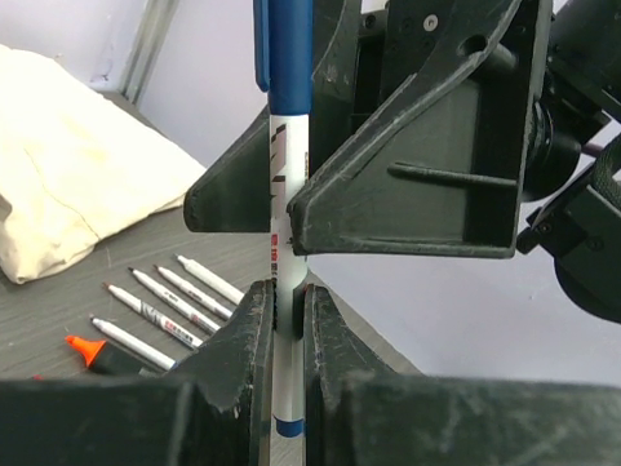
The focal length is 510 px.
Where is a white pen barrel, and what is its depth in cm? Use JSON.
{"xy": [289, 131], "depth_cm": 12.6}
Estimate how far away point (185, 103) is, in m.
0.788
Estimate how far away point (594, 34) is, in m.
0.208
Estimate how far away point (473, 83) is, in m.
0.156
